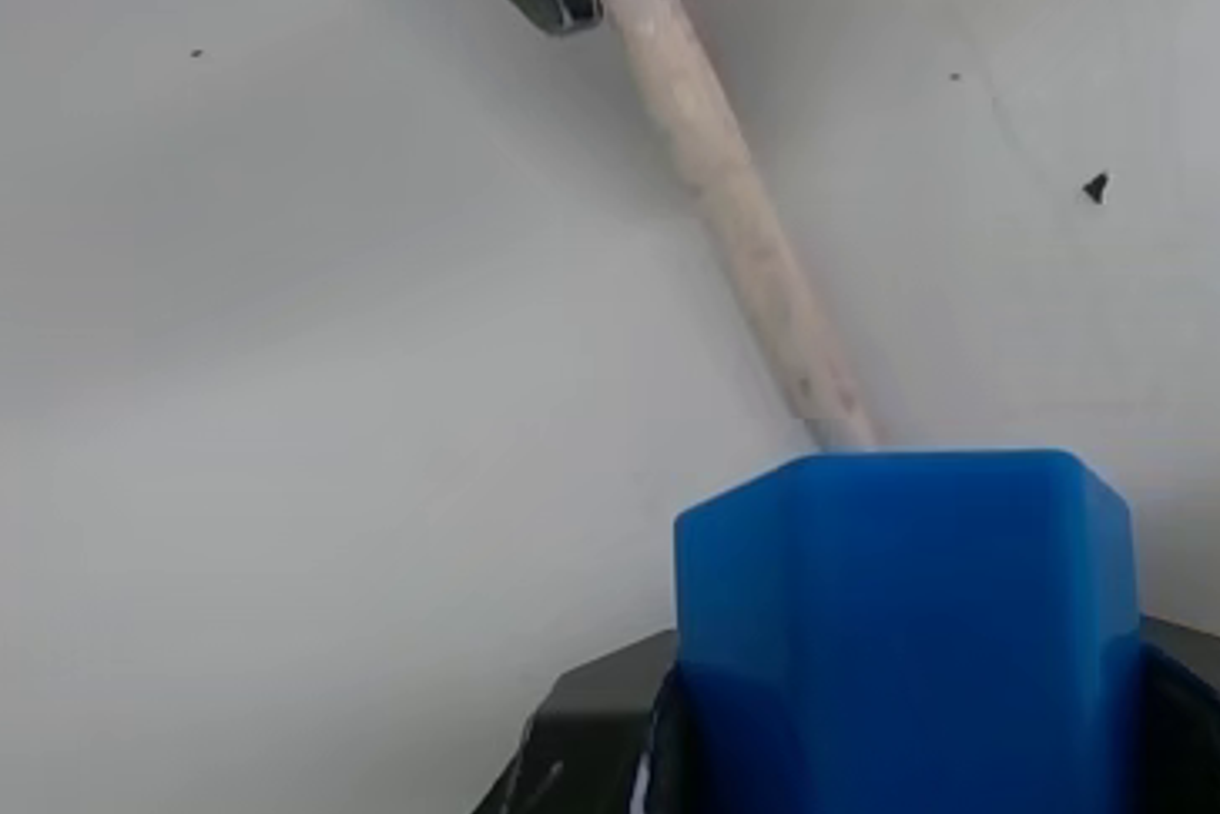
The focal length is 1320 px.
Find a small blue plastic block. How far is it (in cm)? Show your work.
Pixel: (906, 628)
Edges: (694, 715), (1133, 700)
Size in pixels = √((1133 - 694)² + (715 - 700)²) = 439 px
True size ≈ 2.8 cm
Distance = focal length × true size / size in pixels = 1320 × 2.8 / 439 = 8.4 cm
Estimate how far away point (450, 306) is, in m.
0.11
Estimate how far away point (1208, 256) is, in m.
0.11
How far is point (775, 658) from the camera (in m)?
0.08
